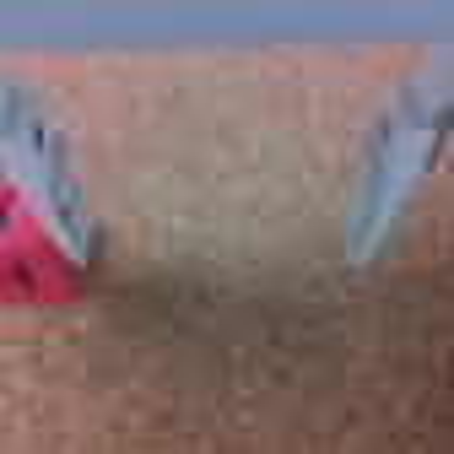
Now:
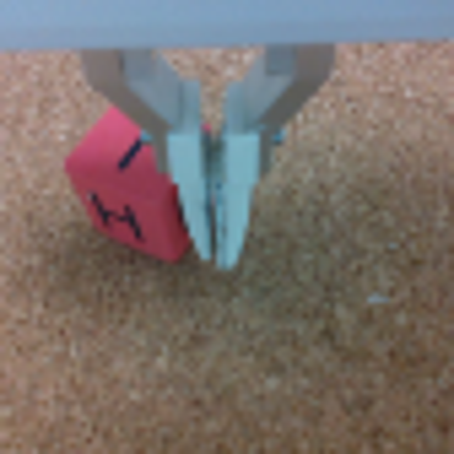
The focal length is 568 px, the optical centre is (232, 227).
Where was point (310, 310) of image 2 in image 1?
[21, 335]
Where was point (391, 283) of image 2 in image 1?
[99, 306]
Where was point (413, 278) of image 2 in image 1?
[119, 300]
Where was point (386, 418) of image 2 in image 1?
[69, 424]
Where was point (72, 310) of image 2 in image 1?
out of view
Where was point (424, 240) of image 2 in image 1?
[135, 267]
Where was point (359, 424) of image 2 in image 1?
[44, 431]
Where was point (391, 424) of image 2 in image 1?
[73, 428]
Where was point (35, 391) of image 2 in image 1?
out of view
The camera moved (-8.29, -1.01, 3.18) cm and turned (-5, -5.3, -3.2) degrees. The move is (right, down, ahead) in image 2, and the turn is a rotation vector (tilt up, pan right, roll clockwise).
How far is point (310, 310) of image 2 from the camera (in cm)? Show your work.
In image 1: (21, 335)
Lens distortion: small
Corrected for the turn = (21, 335) rotated by (5, 5.3, 3.2) degrees = (77, 272)
Shift in x = 77 − 310 = -233 px
Pixels from centre = 77 − 232 = -155 px
Depth = (focal length × move right − pixels from centre × move ahead) / shift = (568 × (-8.29) − (-155) × 3.18) / (-233) = (-4708.72 − (-492.9)) / (-233) = -4215.82 / (-233) = 18.1 cm
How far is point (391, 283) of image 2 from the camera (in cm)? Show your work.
In image 1: (99, 306)
Lens distortion: small
Corrected for the turn = (99, 306) rotated by (5, 5.3, 3.2) degrees = (151, 249)
Shift in x = 151 − 391 = -240 px
Pixels from centre = 151 − 232 = -81 px
Depth = (focal length × move right − pixels from centre × move ahead) / shift = (568 × (-8.29) − (-81) × 3.18) / (-240) = (-4708.72 − (-257.58)) / (-240) = -4451.14 / (-240) = 18.5 cm
